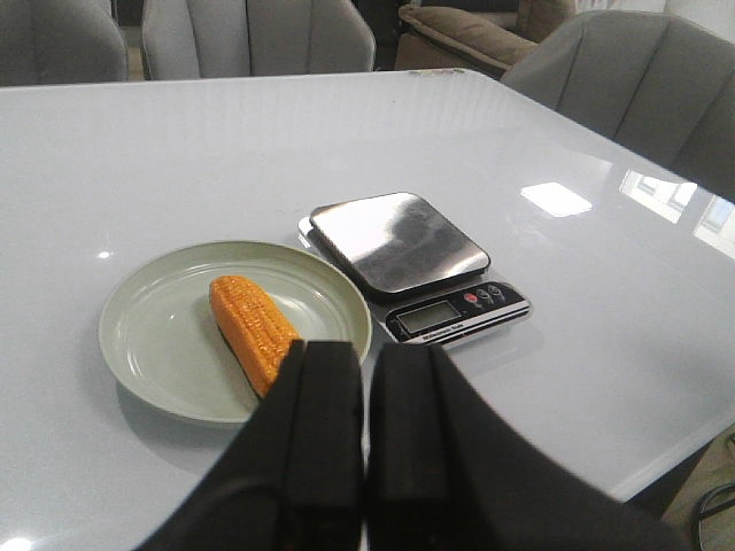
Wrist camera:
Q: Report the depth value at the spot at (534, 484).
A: The spot at (534, 484) has a depth from the camera of 69 millimeters.
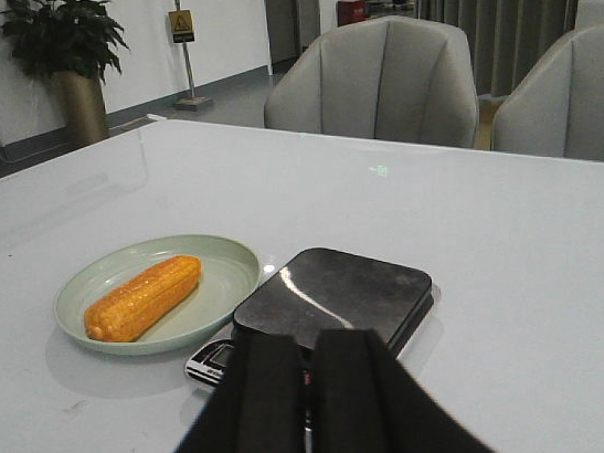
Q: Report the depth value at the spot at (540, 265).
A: The spot at (540, 265) has a depth from the camera of 558 millimeters.
